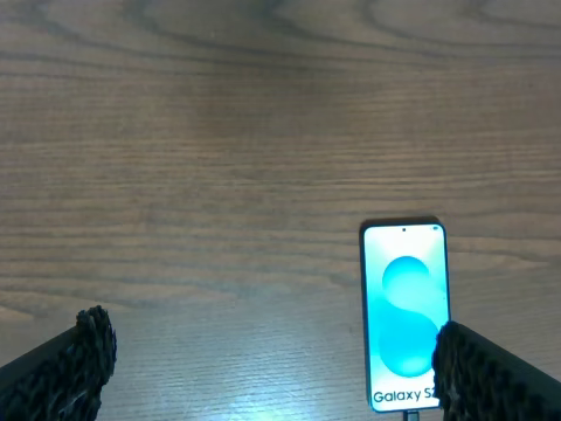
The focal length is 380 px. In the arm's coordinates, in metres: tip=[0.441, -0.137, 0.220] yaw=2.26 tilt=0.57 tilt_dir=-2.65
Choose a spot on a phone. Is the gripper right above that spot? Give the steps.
Phone: pixel (403, 243)
Spot straight below the gripper: (239, 277)
Gap right in the picture ≈ 0.139 m
Gap up in the picture ≈ 0.030 m
Picture right, in the arm's axes = (cos(yaw), sin(yaw)) = (cos(2.26), sin(2.26)) = (-0.636, 0.772)
Picture up, in the arm's axes = (-sin(yaw), cos(yaw)) = (-0.772, -0.636)
Move = gap right × picture right + gap up × picture up = 0.139 × (-0.636, 0.772) + 0.030 × (-0.772, -0.636) = (-0.112, 0.088) m
Target = tip + move = (0.441, -0.137) + (-0.112, 0.088) = (0.329, -0.049) m
Length of the move = √((-0.112)² + 0.088²) = 0.142 m
Lined up (within 0.02 m)? 0.142 ≥ 0.02, so no
